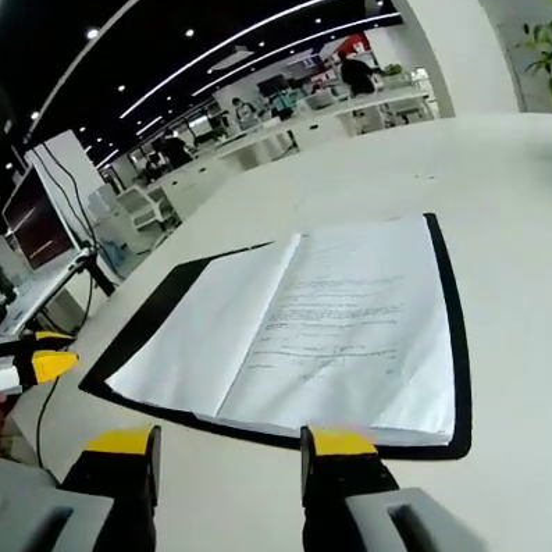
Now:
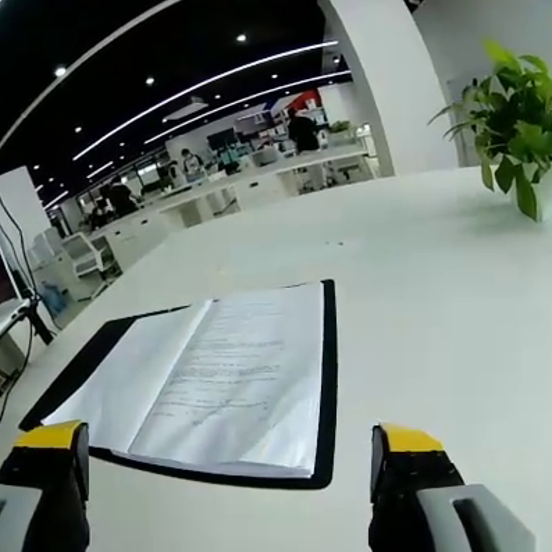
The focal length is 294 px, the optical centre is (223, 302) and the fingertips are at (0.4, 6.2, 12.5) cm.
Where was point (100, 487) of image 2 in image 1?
[181, 460]
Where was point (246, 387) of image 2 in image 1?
[363, 331]
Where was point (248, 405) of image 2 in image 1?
[369, 354]
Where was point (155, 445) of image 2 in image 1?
[252, 406]
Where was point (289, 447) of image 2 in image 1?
[431, 407]
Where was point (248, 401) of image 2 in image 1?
[368, 348]
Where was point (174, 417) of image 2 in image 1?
[276, 370]
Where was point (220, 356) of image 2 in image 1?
[324, 295]
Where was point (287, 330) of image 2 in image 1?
[400, 264]
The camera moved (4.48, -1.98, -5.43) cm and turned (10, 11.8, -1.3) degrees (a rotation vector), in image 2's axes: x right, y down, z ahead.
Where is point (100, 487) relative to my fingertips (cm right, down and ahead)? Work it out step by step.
Same point in image 1: (181, 460)
Lens distortion: too large to triangulate
Estimated depth: about 24.2 cm
Right of the camera: about -12.7 cm
Down from the camera: about 19.2 cm
From the fingertips = (right, down, depth) - fingertips = (-12.7, 19.2, 24.2) - (0.4, 6.2, 12.5) = (-13.1, 13.0, 11.7) cm
Is that point where the fingertips would close? no
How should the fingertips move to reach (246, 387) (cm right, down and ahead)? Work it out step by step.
Same point in image 1: (363, 331)
Lens distortion: too large to triangulate
Estimated depth: about 29.2 cm
Right of the camera: about 2.4 cm
Down from the camera: about 8.7 cm
From the fingertips = (right, down, depth) - fingertips = (2.4, 8.7, 29.2) - (0.4, 6.2, 12.5) = (2.0, 2.5, 16.7) cm
Is that point where the fingertips would close? no
